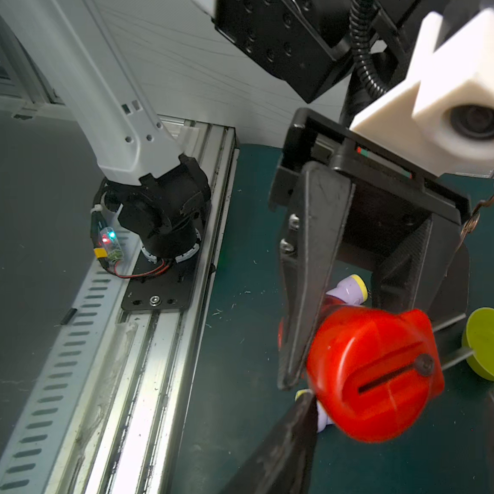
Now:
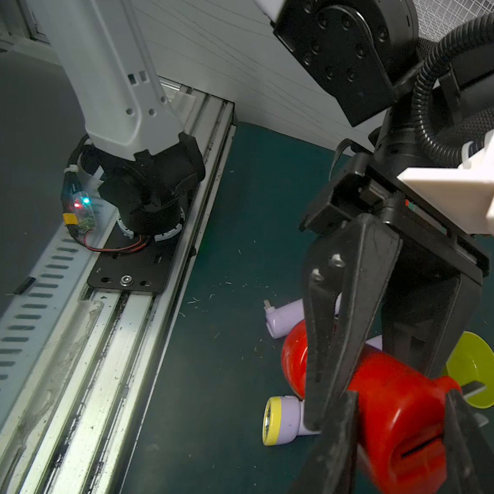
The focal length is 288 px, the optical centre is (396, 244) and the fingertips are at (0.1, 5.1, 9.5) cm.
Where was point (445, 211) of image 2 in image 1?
[402, 152]
